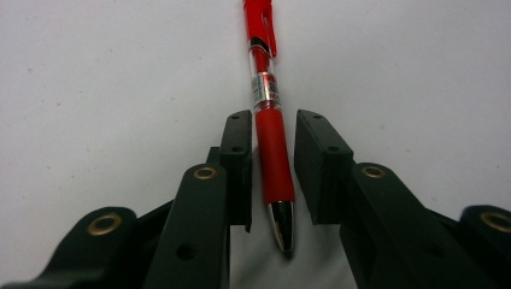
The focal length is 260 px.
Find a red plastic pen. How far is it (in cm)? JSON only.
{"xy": [270, 113], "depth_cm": 10.7}
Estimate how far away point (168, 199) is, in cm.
10.0
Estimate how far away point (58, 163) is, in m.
0.107
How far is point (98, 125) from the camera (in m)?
0.115
